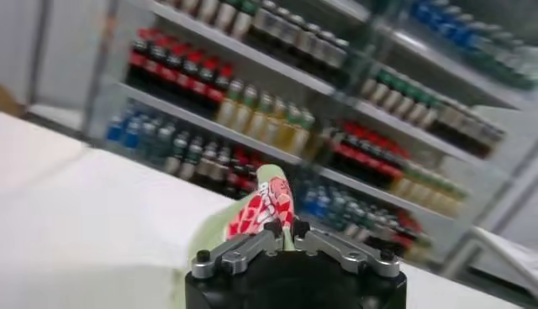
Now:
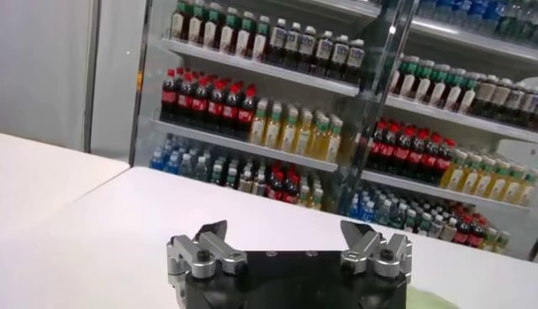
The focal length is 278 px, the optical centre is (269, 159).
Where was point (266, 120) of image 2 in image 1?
[238, 103]
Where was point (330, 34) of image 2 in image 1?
[317, 29]
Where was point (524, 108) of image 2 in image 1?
[472, 134]
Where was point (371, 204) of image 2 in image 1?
[325, 199]
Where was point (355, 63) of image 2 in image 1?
[334, 63]
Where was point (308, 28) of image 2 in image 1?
[295, 18]
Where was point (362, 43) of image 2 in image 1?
[345, 44]
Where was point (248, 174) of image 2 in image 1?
[210, 153]
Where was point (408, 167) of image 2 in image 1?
[365, 171]
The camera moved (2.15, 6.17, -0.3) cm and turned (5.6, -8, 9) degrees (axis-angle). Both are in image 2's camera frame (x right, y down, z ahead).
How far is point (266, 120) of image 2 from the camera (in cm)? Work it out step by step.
Match in image 1: (238, 103)
Lens distortion: small
Corrected for the turn = (238, 103) rotated by (-5.6, 8, -9) degrees = (271, 133)
Disparity in y = 133 − 120 = 13 px
Pixels from centre = 133 − 159 = -26 px
Depth = (focal length × move down − pixels from centre × move ahead) / disparity = (278 × 6.17 − (-26) × (-0.3)) / 13 = (1715.26 − 7.8) / 13 = 1707.46 / 13 = 131.3 cm
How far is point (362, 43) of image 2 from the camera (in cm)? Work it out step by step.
Match in image 1: (345, 44)
Lens distortion: small
Corrected for the turn = (345, 44) rotated by (-5.6, 8, -9) degrees = (367, 57)
Disparity in y = 57 − 43 = 14 px
Pixels from centre = 57 − 159 = -102 px
Depth = (focal length × move down − pixels from centre × move ahead) / disparity = (278 × 6.17 − (-102) × (-0.3)) / 14 = (1715.26 − 30.6) / 14 = 1684.66 / 14 = 120.3 cm
